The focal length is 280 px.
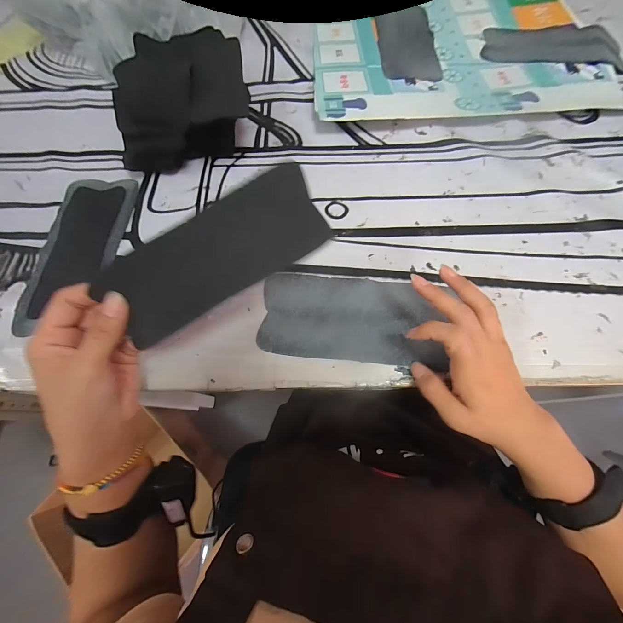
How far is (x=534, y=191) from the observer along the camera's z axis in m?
0.369

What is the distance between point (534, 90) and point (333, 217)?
37.7cm

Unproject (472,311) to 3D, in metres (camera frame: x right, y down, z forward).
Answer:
(0.136, 0.000, 0.234)

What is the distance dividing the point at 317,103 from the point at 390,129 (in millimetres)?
116

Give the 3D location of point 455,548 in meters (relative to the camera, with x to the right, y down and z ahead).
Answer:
(0.096, 0.159, 0.185)

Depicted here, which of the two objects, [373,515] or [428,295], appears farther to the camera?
[428,295]

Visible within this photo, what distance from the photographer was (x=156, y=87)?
33.9 centimetres

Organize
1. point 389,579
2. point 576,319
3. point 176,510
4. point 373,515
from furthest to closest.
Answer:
point 576,319 → point 176,510 → point 373,515 → point 389,579

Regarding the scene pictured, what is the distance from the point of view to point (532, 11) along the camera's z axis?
0.491 m

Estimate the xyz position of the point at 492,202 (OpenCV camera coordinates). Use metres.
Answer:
(0.237, -0.143, 0.363)

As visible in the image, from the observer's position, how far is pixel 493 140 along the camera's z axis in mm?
399

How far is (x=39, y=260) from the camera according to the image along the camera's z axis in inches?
13.80

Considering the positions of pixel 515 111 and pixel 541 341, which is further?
pixel 515 111

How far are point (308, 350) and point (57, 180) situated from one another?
0.440 metres

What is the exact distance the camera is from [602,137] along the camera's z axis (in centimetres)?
39.0

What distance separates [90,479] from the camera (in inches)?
8.96

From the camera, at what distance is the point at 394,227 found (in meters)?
0.354

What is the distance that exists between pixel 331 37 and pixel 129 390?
2.090 ft

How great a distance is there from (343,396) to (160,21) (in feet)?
2.148

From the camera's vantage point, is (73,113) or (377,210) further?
(73,113)

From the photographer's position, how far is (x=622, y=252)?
12.91 inches

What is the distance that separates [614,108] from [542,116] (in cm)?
10.4

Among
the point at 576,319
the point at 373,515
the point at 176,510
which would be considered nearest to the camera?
the point at 373,515
